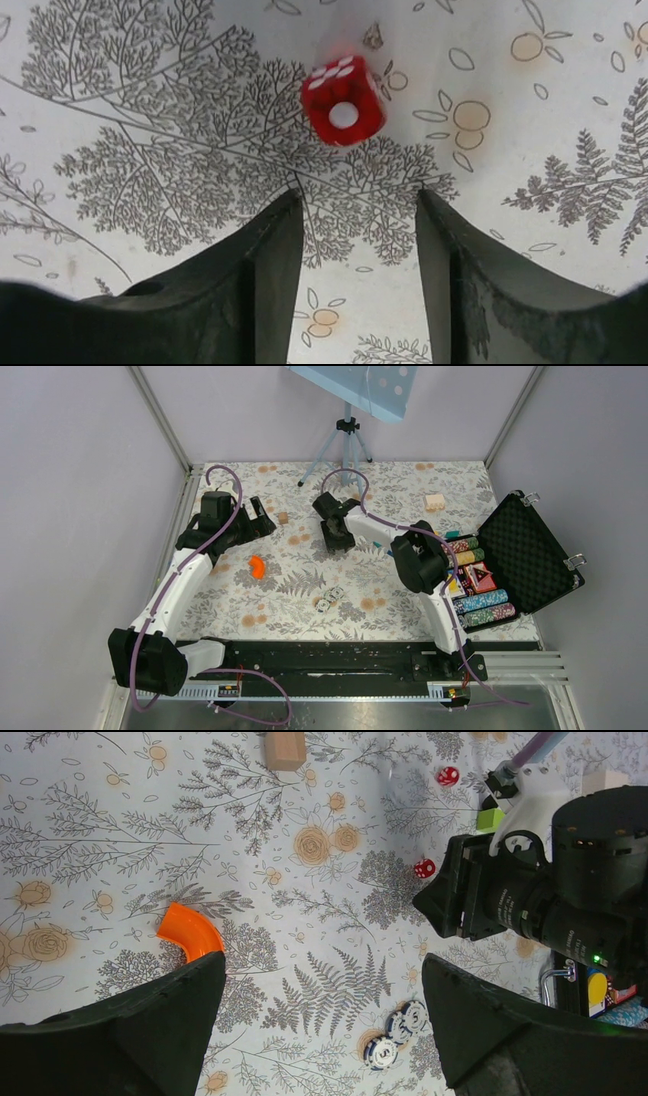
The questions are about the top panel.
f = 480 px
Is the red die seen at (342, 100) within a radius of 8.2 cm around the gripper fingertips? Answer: yes
